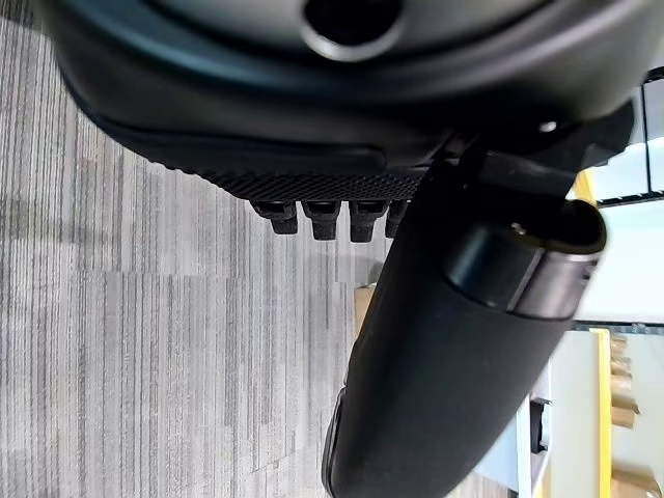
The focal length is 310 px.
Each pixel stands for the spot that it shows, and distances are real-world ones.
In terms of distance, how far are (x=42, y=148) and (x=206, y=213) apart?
24.5 centimetres

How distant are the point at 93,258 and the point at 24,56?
0.291 meters

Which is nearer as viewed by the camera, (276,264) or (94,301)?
(94,301)

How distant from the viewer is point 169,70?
0.046 m

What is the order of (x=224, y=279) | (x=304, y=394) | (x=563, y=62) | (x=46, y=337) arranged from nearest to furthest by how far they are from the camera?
1. (x=563, y=62)
2. (x=46, y=337)
3. (x=224, y=279)
4. (x=304, y=394)

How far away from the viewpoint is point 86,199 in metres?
0.474

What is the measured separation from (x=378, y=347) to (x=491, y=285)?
28 mm

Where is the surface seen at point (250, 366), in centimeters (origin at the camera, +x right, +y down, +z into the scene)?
(-20.8, 23.0, 69.0)

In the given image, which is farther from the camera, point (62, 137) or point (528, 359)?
point (62, 137)

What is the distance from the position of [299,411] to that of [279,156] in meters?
0.835

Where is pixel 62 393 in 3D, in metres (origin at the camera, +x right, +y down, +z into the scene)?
(-0.403, 0.188, 0.448)

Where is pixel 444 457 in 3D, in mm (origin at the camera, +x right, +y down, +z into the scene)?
(23, 46, 74)

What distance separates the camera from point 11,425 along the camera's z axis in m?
0.405

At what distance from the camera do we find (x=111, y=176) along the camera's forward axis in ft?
1.634

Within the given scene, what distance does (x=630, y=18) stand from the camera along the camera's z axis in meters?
0.040

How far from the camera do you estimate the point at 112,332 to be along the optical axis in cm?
49.6

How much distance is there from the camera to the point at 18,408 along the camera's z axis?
1.346 ft

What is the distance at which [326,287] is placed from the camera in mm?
872

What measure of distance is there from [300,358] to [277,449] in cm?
20.7

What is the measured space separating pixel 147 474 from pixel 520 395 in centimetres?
67.7

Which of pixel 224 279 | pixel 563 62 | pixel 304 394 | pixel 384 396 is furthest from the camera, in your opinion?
pixel 304 394

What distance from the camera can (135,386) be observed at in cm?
51.9
